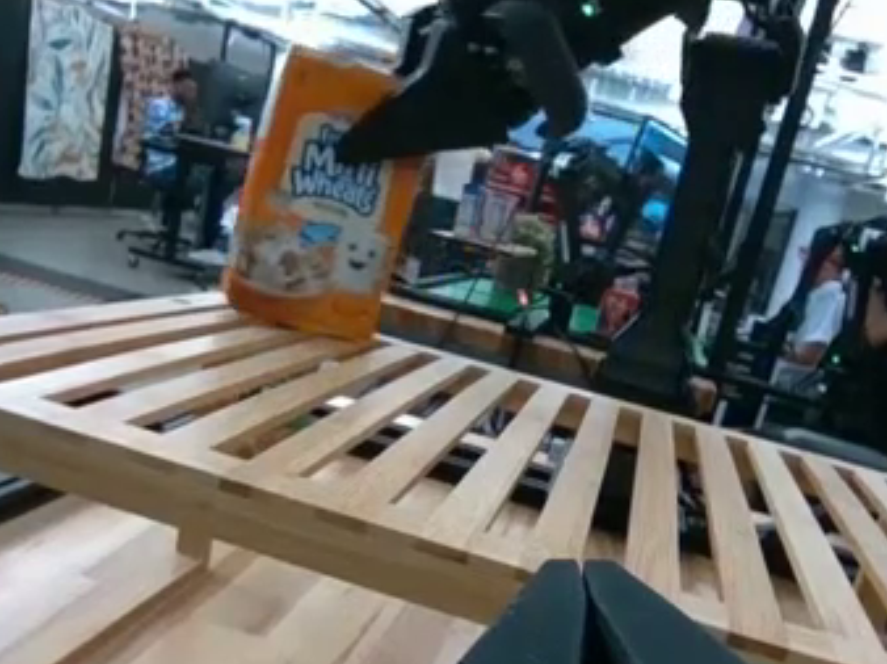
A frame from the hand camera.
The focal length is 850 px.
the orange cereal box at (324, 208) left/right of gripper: left
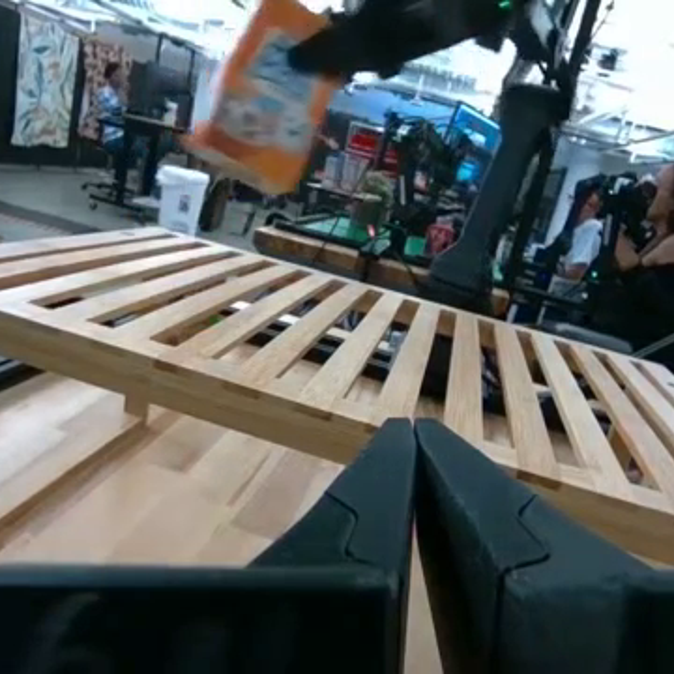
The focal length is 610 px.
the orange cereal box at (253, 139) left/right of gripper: left
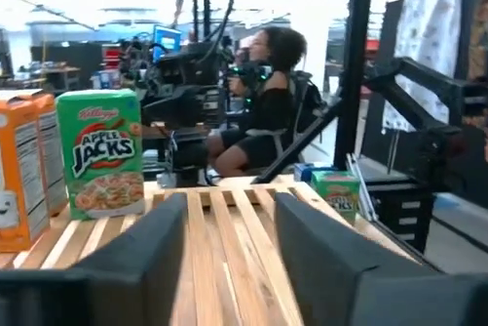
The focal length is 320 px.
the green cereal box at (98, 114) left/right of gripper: left
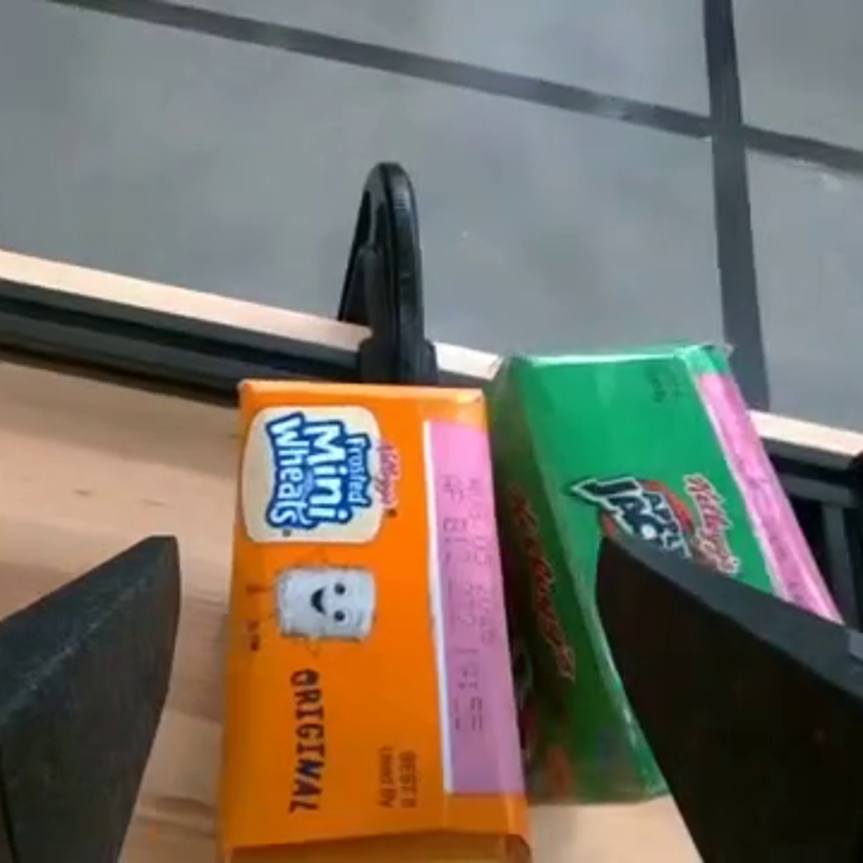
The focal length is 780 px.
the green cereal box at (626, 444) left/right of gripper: right
